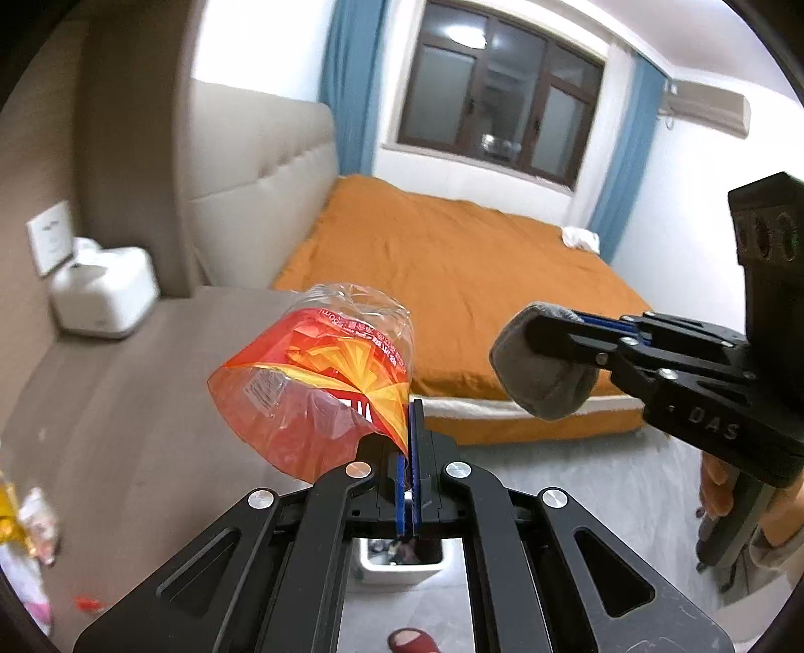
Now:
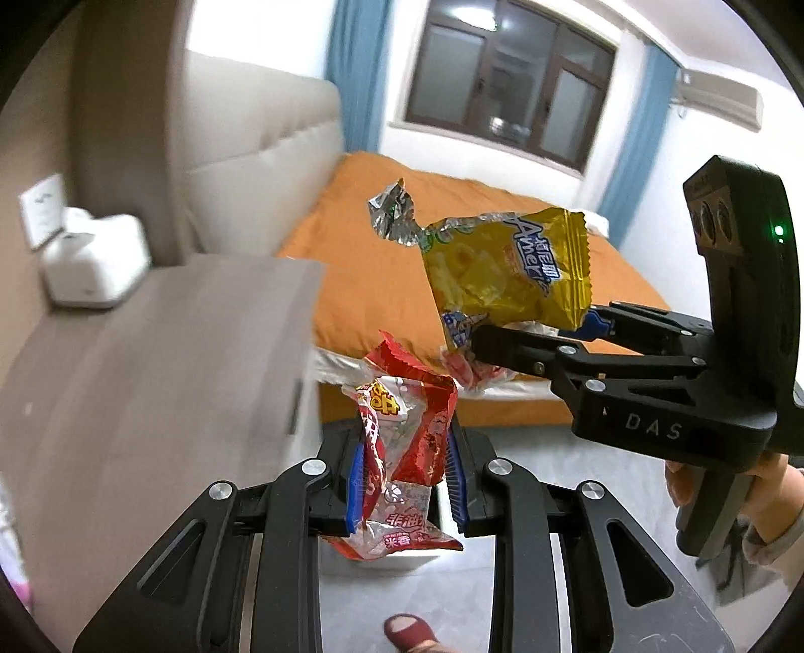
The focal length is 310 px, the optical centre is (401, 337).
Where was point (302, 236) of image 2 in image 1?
[300, 262]
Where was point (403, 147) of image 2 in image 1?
[396, 170]
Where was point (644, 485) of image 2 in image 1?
[642, 497]
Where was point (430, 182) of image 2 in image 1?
[423, 204]
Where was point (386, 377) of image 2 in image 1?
moved
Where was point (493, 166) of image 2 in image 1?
[485, 185]
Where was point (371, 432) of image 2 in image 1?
moved
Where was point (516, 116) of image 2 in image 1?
[507, 134]
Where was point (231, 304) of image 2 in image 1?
[240, 336]
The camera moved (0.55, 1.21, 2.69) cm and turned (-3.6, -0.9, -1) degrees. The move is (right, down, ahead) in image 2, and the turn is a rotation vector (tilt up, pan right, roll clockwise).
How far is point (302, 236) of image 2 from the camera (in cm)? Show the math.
In image 1: (300, 262)
Lens distortion: too large to triangulate
Depth ≈ 85.8 cm
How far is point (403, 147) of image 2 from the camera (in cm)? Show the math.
In image 1: (396, 170)
Lens distortion: too large to triangulate
Depth ≈ 203.2 cm
